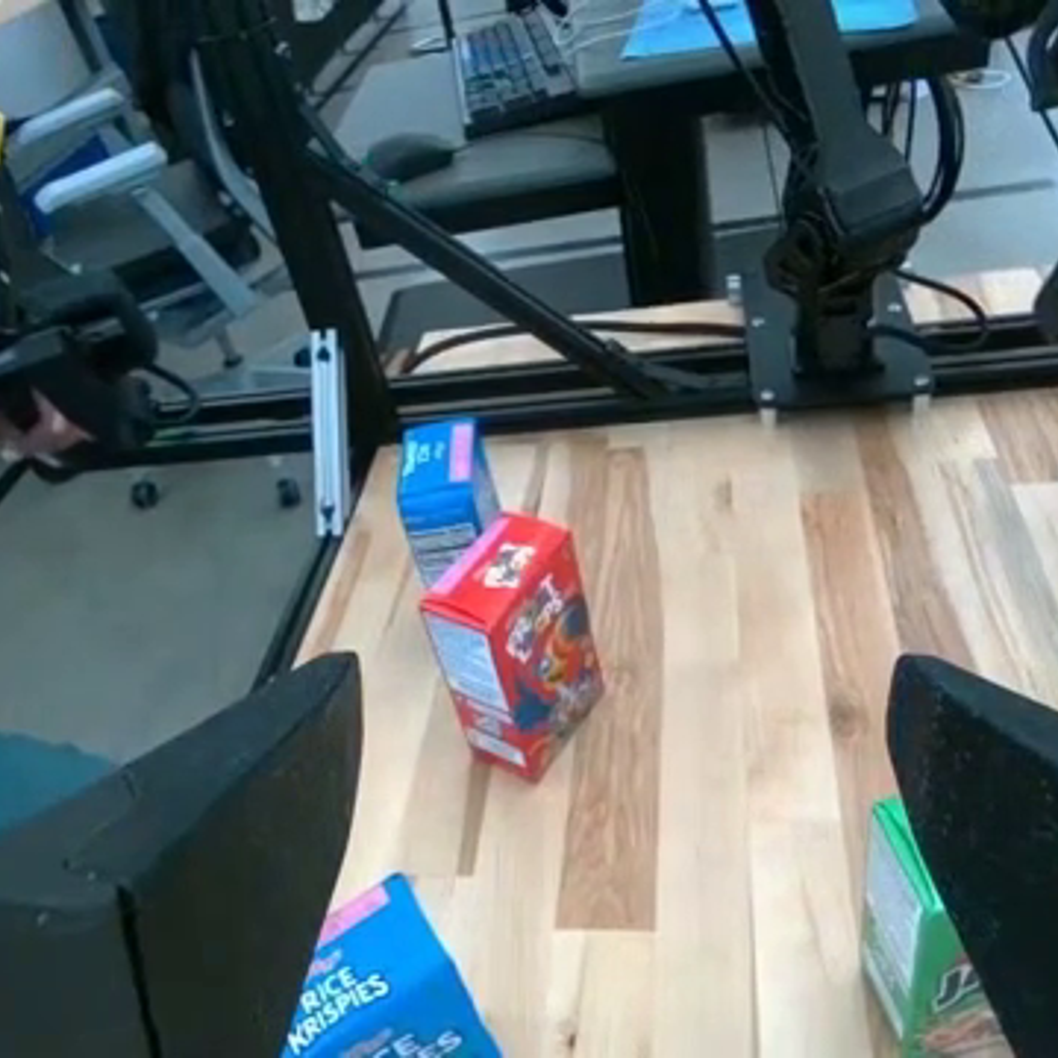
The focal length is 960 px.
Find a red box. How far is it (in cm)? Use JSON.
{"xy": [504, 606], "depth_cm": 43.5}
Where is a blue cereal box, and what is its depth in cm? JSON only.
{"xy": [445, 489], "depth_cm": 51.1}
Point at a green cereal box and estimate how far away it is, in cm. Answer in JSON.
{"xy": [927, 985], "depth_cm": 32.9}
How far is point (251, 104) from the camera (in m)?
0.591
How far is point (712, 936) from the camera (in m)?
0.426
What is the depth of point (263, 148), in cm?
61.2
